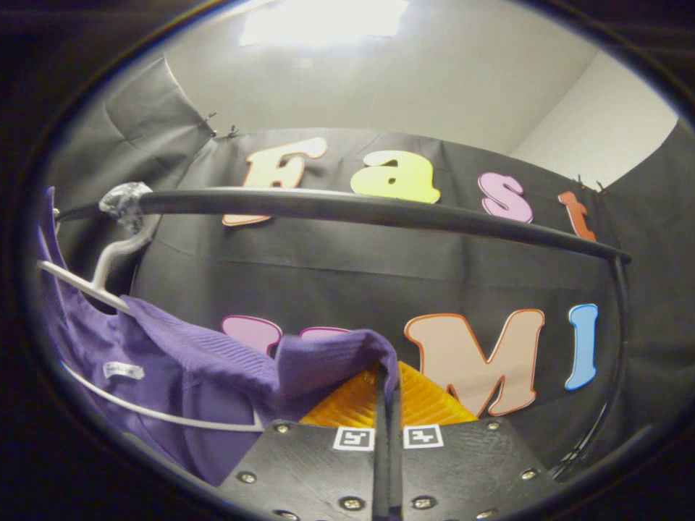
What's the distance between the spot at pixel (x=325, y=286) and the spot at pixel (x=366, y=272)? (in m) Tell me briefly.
roughly 0.086 m
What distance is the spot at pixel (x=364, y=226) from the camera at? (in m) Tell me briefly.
Somewhere near 0.505 m.
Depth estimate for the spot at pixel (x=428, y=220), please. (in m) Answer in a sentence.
That's 0.115 m.
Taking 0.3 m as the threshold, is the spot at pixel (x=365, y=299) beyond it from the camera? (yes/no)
Yes.
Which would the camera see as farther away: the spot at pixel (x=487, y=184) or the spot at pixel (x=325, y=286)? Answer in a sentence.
My answer is the spot at pixel (x=487, y=184).
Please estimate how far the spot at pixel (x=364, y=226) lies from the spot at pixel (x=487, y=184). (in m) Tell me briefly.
Straight line: 0.446 m.
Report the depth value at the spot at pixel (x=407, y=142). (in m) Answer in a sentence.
I'd estimate 0.687 m.
